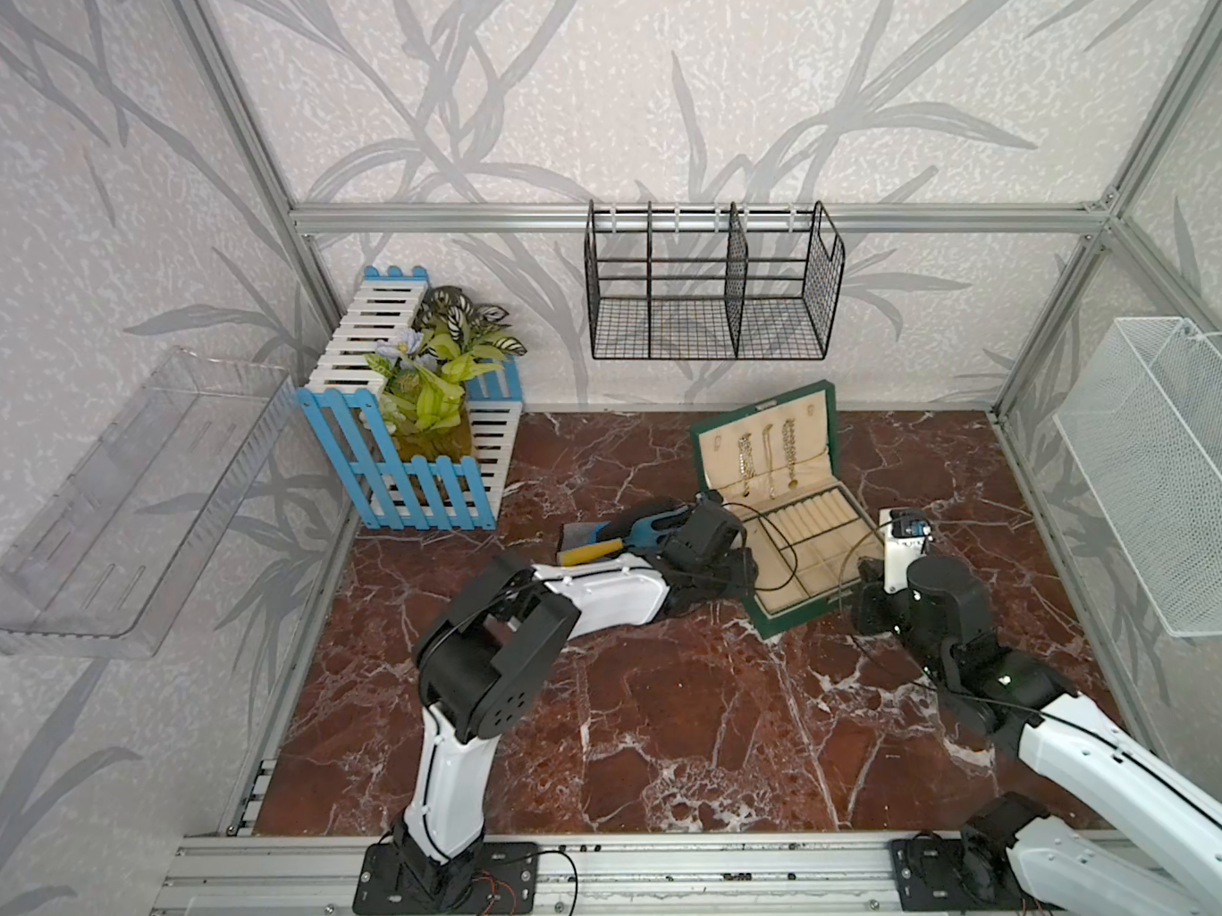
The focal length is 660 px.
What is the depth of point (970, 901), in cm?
73.0
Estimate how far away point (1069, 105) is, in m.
0.87
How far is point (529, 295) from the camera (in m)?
1.09
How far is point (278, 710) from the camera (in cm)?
92.1
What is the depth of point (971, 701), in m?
0.58
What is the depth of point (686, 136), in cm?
89.8
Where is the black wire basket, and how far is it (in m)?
(665, 282), 1.075 m
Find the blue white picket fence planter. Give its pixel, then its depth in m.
(342, 405), 0.867 m
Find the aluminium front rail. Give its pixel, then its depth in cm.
(255, 880), 76.3 cm
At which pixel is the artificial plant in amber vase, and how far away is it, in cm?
(427, 372), 89.9 cm
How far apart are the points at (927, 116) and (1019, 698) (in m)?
0.74
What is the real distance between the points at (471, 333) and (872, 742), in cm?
80.2
